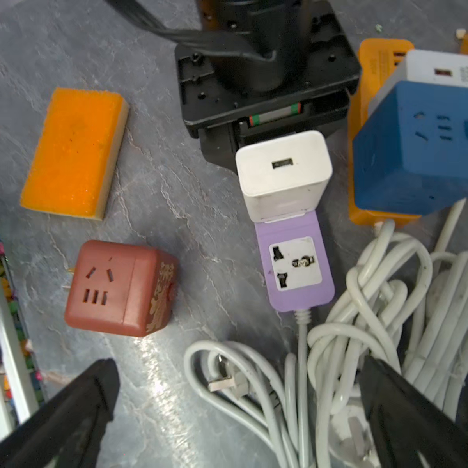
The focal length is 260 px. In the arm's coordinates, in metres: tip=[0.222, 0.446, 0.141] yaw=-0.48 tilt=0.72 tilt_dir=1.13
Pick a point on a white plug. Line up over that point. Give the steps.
White plug: pixel (285, 168)
Where the gripper would land: (240, 335)
Gap right in the picture ≈ 0.027 m
Gap up in the picture ≈ 0.097 m
Picture right, in the arm's axes = (cos(yaw), sin(yaw)) = (cos(-0.48), sin(-0.48)) = (0.887, -0.462)
Picture up, in the arm's axes = (-sin(yaw), cos(yaw)) = (0.462, 0.887)
Move = gap right * picture right + gap up * picture up = 0.027 * (0.887, -0.462) + 0.097 * (0.462, 0.887) = (0.069, 0.074) m
Goal = tip + move = (0.222, 0.446) + (0.069, 0.074) = (0.291, 0.520) m
Distance to move = sqrt(0.069^2 + 0.074^2) = 0.101 m
Lined up before moving (within 0.02 m)? 0.101 >= 0.02, so no
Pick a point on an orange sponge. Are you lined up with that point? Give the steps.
Orange sponge: pixel (69, 181)
Where the gripper would land: (240, 335)
Gap right in the picture ≈ -0.154 m
Gap up in the picture ≈ 0.122 m
Picture right, in the arm's axes = (cos(yaw), sin(yaw)) = (cos(-0.48), sin(-0.48)) = (0.887, -0.462)
Picture up, in the arm's axes = (-sin(yaw), cos(yaw)) = (0.462, 0.887)
Move = gap right * picture right + gap up * picture up = -0.154 * (0.887, -0.462) + 0.122 * (0.462, 0.887) = (-0.080, 0.179) m
Goal = tip + move = (0.222, 0.446) + (-0.080, 0.179) = (0.142, 0.625) m
Distance to move = sqrt((-0.080)^2 + 0.179^2) = 0.196 m
Lined up (within 0.02 m)? 0.196 >= 0.02, so no
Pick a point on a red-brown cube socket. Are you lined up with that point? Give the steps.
Red-brown cube socket: pixel (123, 286)
Where the gripper would land: (240, 335)
Gap right in the picture ≈ -0.078 m
Gap up in the picture ≈ 0.034 m
Picture right, in the arm's axes = (cos(yaw), sin(yaw)) = (cos(-0.48), sin(-0.48)) = (0.887, -0.462)
Picture up, in the arm's axes = (-sin(yaw), cos(yaw)) = (0.462, 0.887)
Move = gap right * picture right + gap up * picture up = -0.078 * (0.887, -0.462) + 0.034 * (0.462, 0.887) = (-0.053, 0.066) m
Goal = tip + move = (0.222, 0.446) + (-0.053, 0.066) = (0.169, 0.512) m
Distance to move = sqrt((-0.053)^2 + 0.066^2) = 0.085 m
Lined up (within 0.02 m)? 0.085 >= 0.02, so no
